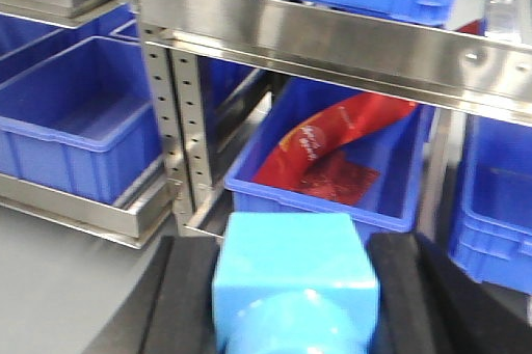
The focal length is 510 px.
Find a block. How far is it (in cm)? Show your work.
Position in the image: (293, 265)
Opposite edges: (212, 305), (379, 305)
Span in the image = 379 - 212 = 167 px
Real span ≈ 3.0 cm
Depth = focal length * real span / span in the image = 510 * 3.0 / 167 = 9.2 cm
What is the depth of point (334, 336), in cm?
8.5
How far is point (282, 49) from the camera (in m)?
0.73
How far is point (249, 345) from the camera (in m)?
0.08
